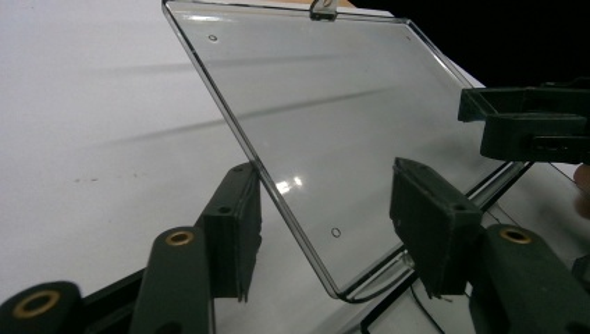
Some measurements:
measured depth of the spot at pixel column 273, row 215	5.4 inches.
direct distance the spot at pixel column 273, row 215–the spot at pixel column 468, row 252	3.3 inches.
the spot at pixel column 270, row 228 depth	5.4 inches.
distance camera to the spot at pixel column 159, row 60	7.5 inches.
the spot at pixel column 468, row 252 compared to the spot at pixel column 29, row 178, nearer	The spot at pixel column 468, row 252.
